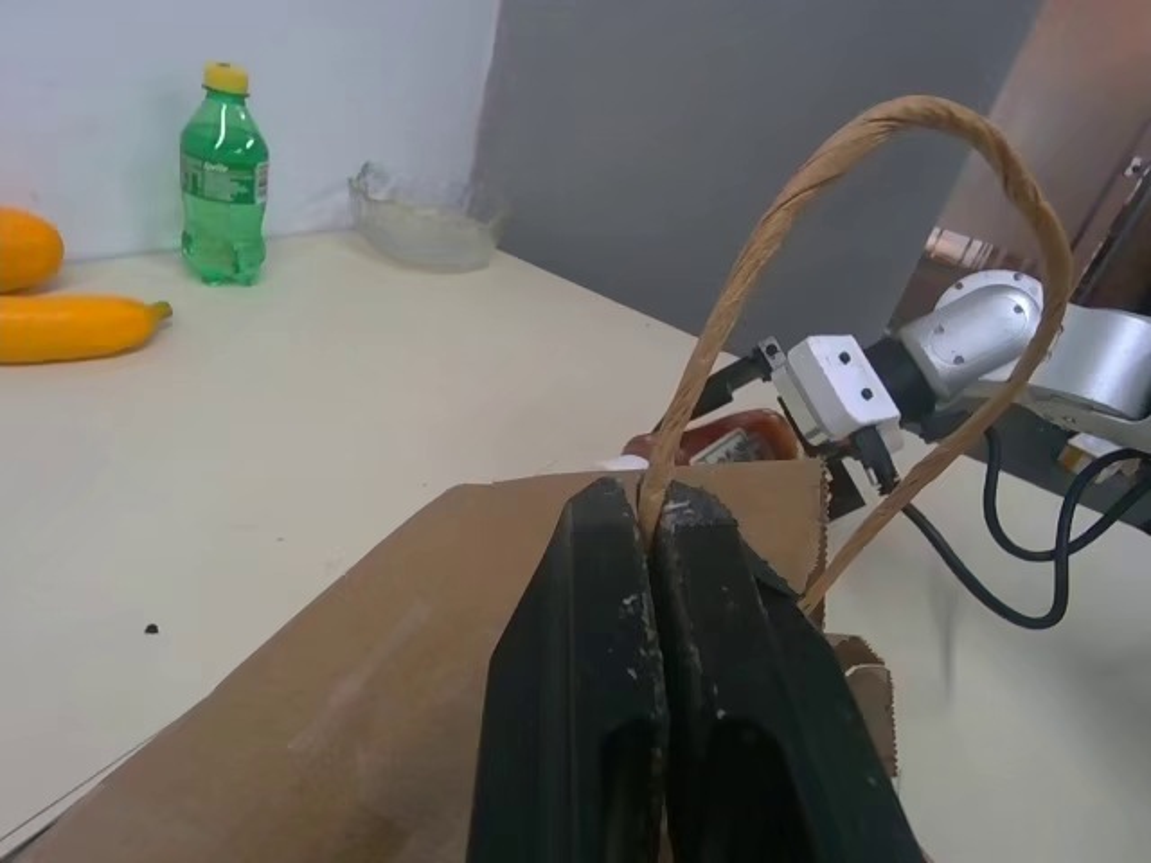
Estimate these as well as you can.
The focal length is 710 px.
estimated depth of the bottle at [222, 142] = 52.2 centimeters
length estimate for the bottle at [222, 142] = 16.4 centimeters
